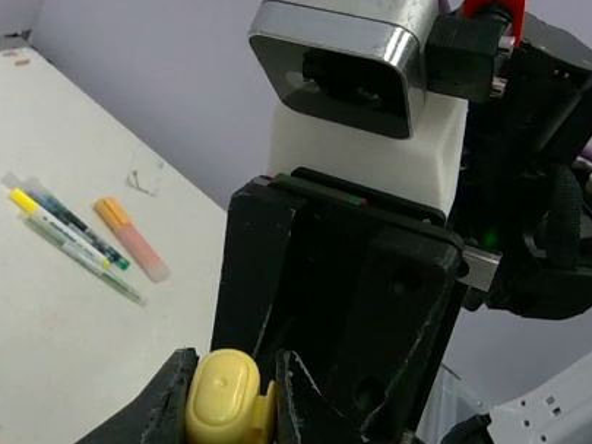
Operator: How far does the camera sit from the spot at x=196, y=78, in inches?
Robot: 32.0 inches
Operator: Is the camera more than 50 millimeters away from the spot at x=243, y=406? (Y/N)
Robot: Y
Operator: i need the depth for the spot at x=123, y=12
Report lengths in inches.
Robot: 31.9 inches
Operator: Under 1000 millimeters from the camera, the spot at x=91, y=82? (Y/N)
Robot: Y
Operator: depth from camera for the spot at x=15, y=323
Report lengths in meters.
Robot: 0.472 meters
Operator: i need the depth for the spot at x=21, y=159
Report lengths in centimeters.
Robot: 62.6 centimeters
